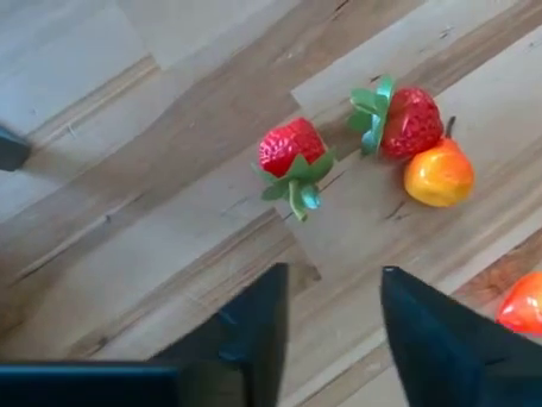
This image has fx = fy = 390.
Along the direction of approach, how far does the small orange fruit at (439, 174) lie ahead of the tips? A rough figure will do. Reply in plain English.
The forward offset of the small orange fruit at (439, 174) from the gripper's fingertips along the gripper's axis is 7 centimetres.
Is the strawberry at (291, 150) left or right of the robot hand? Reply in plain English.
With respect to the fingers, the strawberry at (291, 150) is located on the left.
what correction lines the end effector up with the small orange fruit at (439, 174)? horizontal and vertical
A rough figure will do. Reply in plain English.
For a straight-on approach to the small orange fruit at (439, 174), shift the end effector 5 centimetres right and 1 centimetre up.
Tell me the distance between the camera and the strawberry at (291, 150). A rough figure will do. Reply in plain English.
In this image, the depth of the strawberry at (291, 150) is roughly 17 centimetres.
